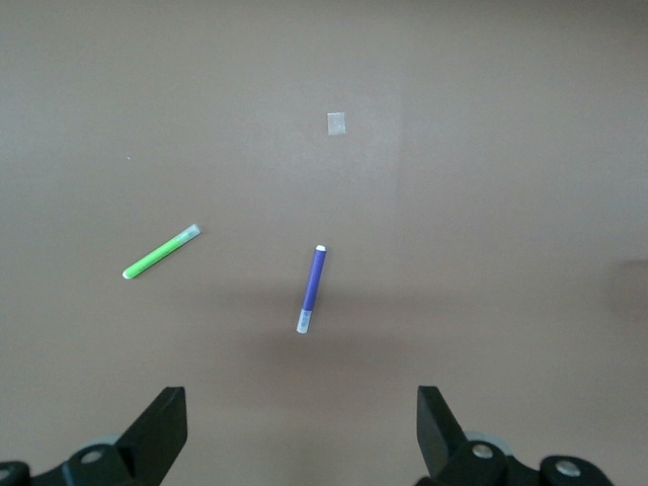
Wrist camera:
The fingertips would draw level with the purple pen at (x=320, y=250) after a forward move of 40.6 cm.
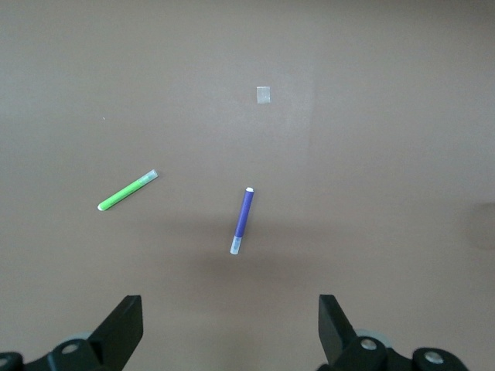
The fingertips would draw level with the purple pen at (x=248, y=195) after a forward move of 40.7 cm.
